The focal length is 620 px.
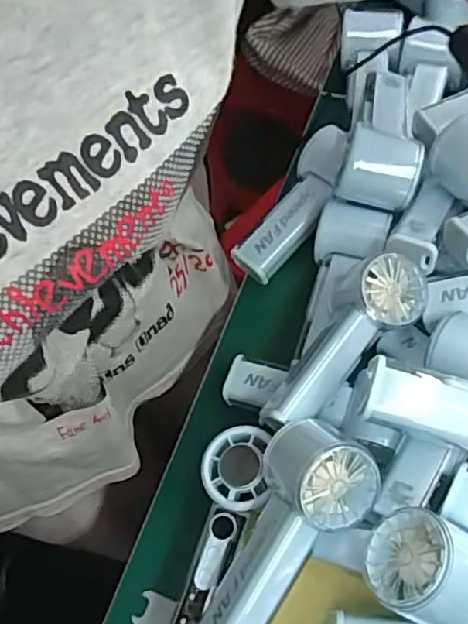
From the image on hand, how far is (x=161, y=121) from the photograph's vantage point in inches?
9.31

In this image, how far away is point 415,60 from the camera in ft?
1.936

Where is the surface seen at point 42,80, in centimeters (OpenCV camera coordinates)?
(-6.2, -7.5, 21.5)

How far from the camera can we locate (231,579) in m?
0.372

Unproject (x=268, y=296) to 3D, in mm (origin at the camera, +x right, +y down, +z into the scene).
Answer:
(31, -12, 534)

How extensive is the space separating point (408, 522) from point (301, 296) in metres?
0.228

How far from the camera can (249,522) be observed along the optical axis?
0.411m

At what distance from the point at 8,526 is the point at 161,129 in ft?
1.306

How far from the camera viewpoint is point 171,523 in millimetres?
466

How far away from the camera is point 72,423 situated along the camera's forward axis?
1.479 feet

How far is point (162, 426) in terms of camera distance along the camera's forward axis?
703mm

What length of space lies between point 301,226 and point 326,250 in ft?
0.128

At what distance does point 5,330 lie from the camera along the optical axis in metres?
0.227

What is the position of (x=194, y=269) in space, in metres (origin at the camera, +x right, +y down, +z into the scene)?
(-0.031, -0.034, 0.529)

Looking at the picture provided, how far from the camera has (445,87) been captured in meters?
0.591

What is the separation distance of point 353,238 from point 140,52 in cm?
30.6
